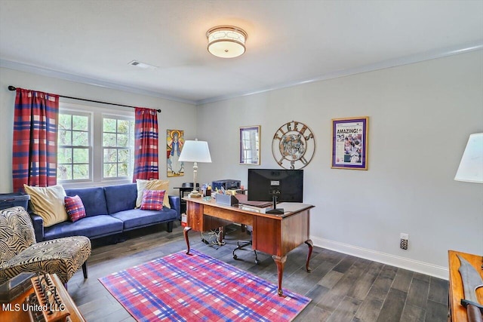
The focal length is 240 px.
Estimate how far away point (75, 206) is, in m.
3.285
